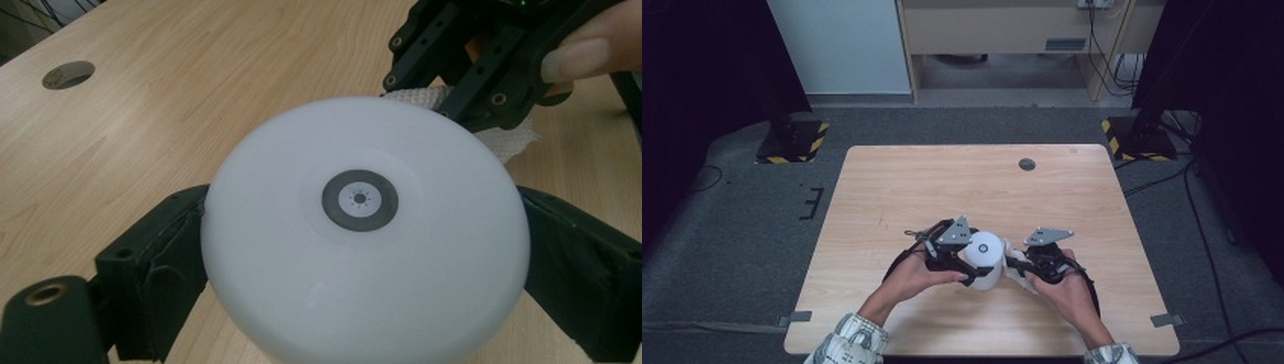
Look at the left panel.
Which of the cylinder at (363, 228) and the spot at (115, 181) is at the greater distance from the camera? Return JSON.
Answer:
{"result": "spot at (115, 181)"}
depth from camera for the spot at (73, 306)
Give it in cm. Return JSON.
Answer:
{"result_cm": 5.3}
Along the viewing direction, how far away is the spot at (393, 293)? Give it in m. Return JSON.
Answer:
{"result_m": 0.062}
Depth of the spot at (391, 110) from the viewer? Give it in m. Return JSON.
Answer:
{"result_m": 0.092}
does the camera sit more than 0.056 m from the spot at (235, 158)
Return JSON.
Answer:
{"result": true}
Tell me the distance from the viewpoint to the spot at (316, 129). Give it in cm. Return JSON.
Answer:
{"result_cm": 8.9}
